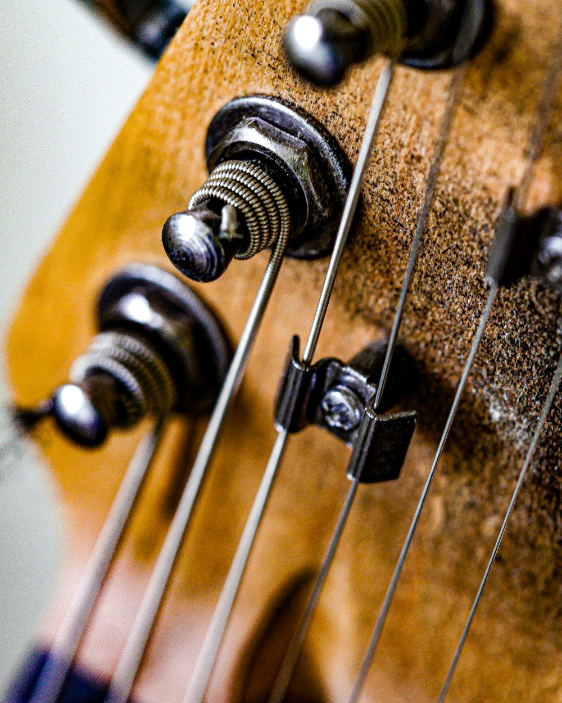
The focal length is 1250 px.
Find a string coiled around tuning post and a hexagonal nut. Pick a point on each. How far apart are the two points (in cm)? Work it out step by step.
String coiled around tuning post: at (127, 375), depth ≈ 11.6 cm
Hexagonal nut: at (291, 162), depth ≈ 9.9 cm
Difference across the image ≈ 2.3 cm
Depth difference = 11.6 - 9.9 = 1.7 cm
Total distance = sqrt(difference across the image^2 + depth difference^2) = sqrt(2.3^2 + 1.7^2) = 2.9 cm
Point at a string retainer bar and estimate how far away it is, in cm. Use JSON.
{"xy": [351, 406], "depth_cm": 10.3}
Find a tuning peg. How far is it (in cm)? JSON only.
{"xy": [140, 359], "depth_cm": 11.7}
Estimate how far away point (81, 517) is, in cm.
13.8
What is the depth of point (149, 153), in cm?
11.3
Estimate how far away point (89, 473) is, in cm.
13.6
